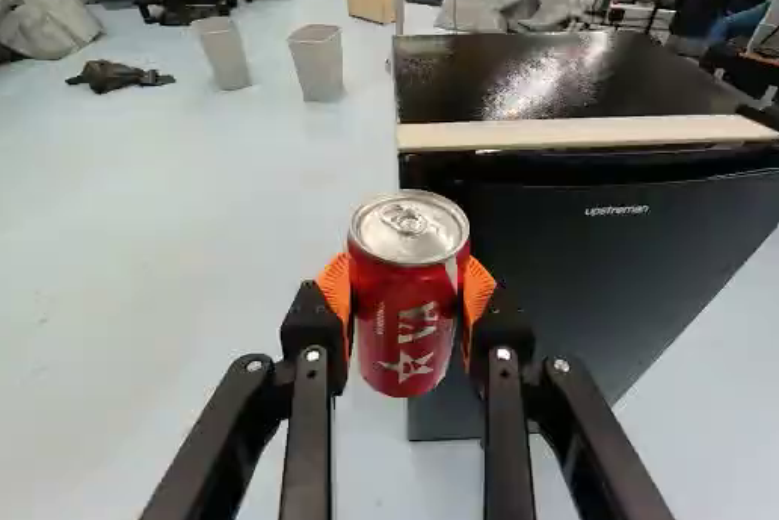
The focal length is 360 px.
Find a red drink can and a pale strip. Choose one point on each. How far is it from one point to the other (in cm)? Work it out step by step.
Red drink can: at (406, 303), depth ≈ 17.8 cm
Pale strip: at (585, 132), depth ≈ 40.2 cm
Offset across the image ≈ 23.6 cm
Depth offset = 40.2 - 17.8 = 22.4 cm
Straight-line distance = sqrt(offset across the image^2 + depth offset^2) = sqrt(23.6^2 + 22.4^2) = 32.5 cm
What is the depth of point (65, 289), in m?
1.190
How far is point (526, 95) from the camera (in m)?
0.477
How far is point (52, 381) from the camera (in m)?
0.958
